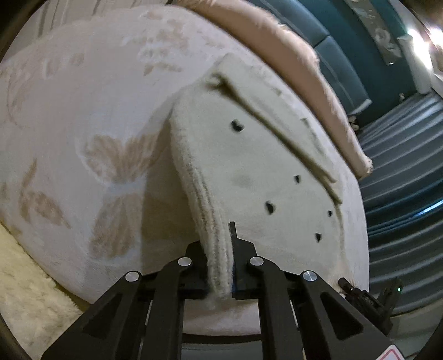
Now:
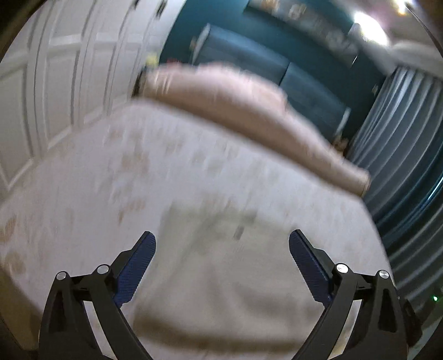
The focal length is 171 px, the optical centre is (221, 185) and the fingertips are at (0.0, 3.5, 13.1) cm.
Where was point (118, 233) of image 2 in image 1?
[142, 80]
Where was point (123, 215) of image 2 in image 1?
[153, 68]
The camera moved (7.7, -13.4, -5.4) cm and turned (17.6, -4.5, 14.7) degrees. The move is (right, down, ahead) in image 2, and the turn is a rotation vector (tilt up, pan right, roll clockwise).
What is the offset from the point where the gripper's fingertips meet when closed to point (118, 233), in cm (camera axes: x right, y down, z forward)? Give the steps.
Match in image 1: (142, 80)
Lens distortion: too large to triangulate
Depth by eye ≈ 26.4 cm
Right of the camera ≈ -19.1 cm
Down from the camera ≈ 8.7 cm
From the fingertips = (right, down, depth) - fingertips = (-19.1, 8.7, 26.4) - (0.0, 3.5, 13.1) = (-19.1, 5.2, 13.3) cm
If I closed now, would that point be between the fingertips? no
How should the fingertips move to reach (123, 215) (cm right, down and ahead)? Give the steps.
Match in image 1: (153, 68)
Lens distortion: too large to triangulate
Depth by eye ≈ 29.3 cm
Right of the camera ≈ -19.4 cm
Down from the camera ≈ 5.7 cm
From the fingertips = (right, down, depth) - fingertips = (-19.4, 5.7, 29.3) - (0.0, 3.5, 13.1) = (-19.4, 2.2, 16.2) cm
If I closed now, would that point be between the fingertips? no
